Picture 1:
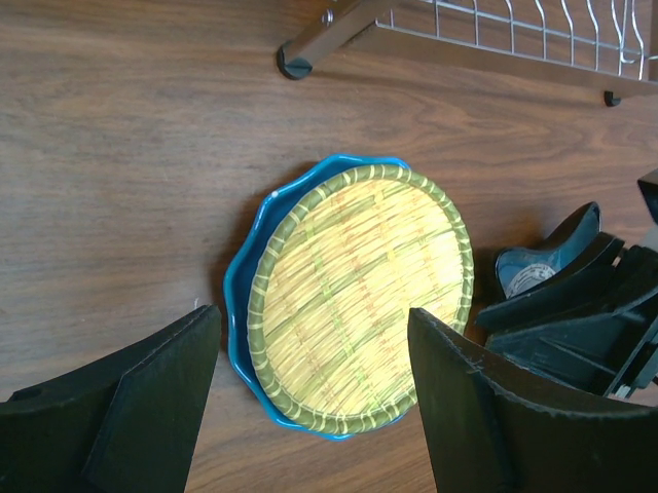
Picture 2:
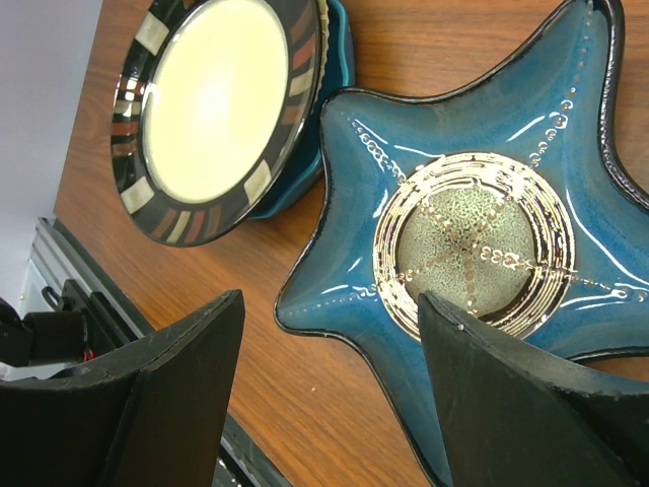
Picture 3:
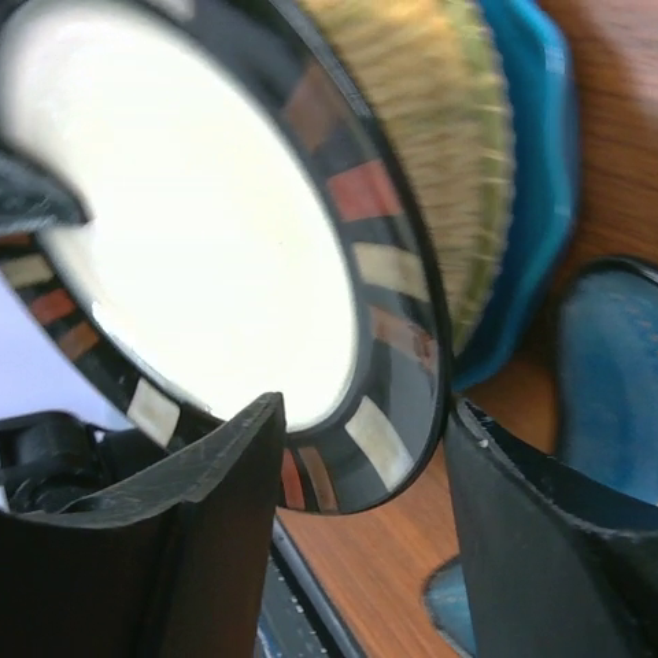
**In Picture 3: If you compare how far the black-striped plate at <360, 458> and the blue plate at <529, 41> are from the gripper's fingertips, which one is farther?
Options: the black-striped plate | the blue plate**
the blue plate

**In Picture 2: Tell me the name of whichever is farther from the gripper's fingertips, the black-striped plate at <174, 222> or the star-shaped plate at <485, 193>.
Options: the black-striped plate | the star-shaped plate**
the black-striped plate

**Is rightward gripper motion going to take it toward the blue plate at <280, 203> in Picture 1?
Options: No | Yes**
No

